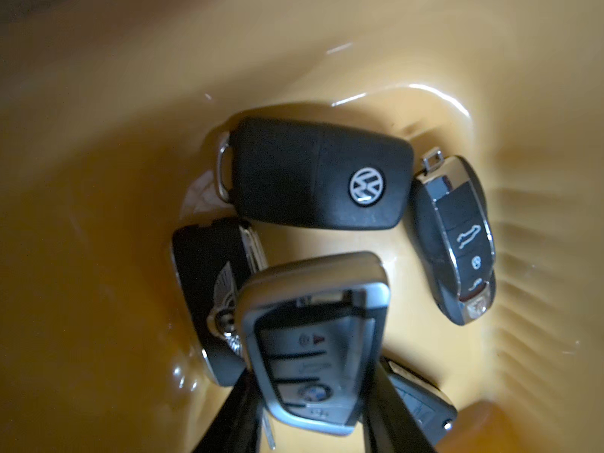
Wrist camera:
Judging by depth only, is point (444, 387) nearer to the viewer than point (158, 296)? -> No.
I'm checking: point (241, 257) further than 0.04m from the camera? -> Yes.
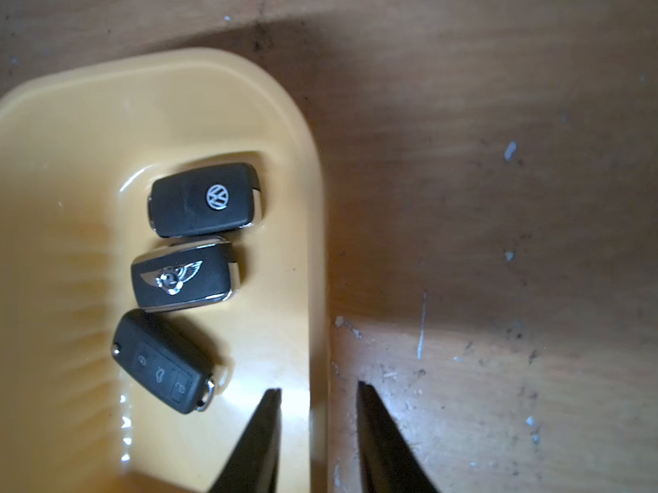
Judging by depth only, is point (273, 348) nearer to the viewer than point (419, 477)? -> No.
I'm checking: point (606, 306) further than 0.05m from the camera? -> Yes.
